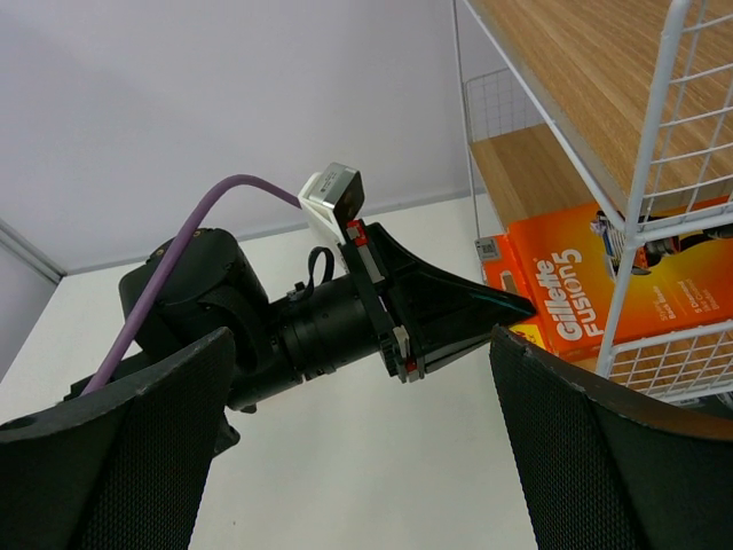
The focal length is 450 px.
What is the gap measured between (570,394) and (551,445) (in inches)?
0.68

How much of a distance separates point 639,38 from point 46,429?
25.8 centimetres

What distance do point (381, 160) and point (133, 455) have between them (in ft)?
2.356

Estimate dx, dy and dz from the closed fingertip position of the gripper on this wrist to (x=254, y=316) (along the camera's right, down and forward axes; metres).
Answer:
(-0.059, 0.002, 0.098)

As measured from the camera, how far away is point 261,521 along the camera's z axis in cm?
52.6

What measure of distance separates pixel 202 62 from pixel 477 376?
57.9 centimetres

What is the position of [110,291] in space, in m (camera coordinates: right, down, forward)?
(-0.510, 0.031, 0.892)

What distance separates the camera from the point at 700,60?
182mm

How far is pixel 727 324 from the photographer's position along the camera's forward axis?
0.207 meters

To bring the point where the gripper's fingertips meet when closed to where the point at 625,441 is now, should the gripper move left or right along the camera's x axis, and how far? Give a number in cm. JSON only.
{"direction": "right", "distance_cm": 4.4}

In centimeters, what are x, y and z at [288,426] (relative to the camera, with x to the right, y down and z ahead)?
(-10.2, 20.1, 59.4)

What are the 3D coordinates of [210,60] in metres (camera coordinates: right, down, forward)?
(-0.222, -0.310, 0.638)

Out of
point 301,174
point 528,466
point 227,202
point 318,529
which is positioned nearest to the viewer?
point 528,466

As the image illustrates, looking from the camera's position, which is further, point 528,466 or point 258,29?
point 258,29

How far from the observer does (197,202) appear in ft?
2.756

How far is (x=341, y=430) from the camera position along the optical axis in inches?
22.43

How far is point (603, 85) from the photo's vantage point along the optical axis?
188mm

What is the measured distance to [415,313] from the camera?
28.6 centimetres

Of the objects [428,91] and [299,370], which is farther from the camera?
[428,91]

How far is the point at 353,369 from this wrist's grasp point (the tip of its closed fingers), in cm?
48.5

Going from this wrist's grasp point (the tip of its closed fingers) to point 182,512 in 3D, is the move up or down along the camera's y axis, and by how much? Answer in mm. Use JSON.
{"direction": "down", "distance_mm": 37}

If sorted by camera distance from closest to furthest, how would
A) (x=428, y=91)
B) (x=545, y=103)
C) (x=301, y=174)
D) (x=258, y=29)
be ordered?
(x=545, y=103)
(x=258, y=29)
(x=428, y=91)
(x=301, y=174)

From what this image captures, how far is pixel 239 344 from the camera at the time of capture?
0.253m

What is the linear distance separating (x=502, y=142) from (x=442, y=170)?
1.089 ft

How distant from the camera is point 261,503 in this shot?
53.9 centimetres

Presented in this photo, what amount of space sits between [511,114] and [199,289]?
617 millimetres
